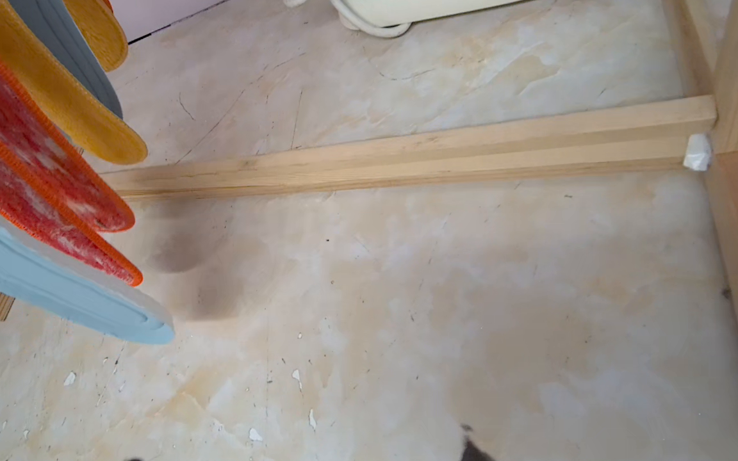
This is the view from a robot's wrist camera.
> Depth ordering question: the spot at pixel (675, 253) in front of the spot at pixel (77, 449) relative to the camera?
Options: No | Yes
Yes
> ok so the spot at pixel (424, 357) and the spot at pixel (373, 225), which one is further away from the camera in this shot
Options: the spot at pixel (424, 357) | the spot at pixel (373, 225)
the spot at pixel (373, 225)
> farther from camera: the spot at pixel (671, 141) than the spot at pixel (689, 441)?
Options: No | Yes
Yes
